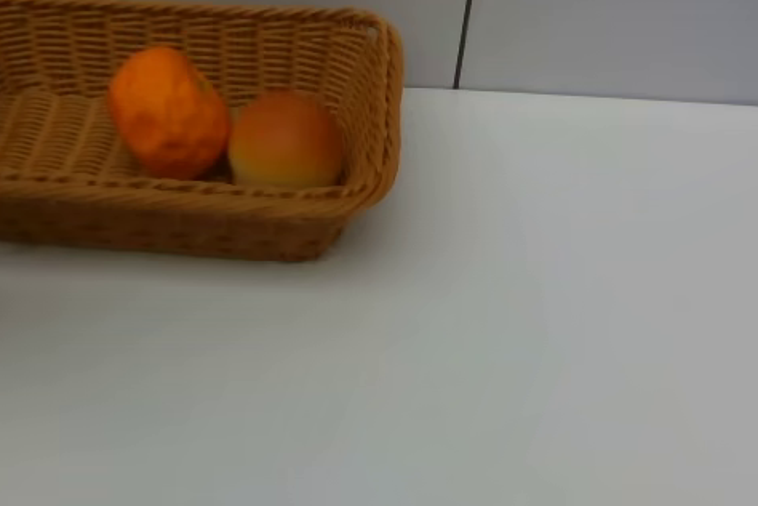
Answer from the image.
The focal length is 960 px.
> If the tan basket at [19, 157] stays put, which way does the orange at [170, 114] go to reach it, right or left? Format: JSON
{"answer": "left"}
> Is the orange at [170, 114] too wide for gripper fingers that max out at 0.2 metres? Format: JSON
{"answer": false}
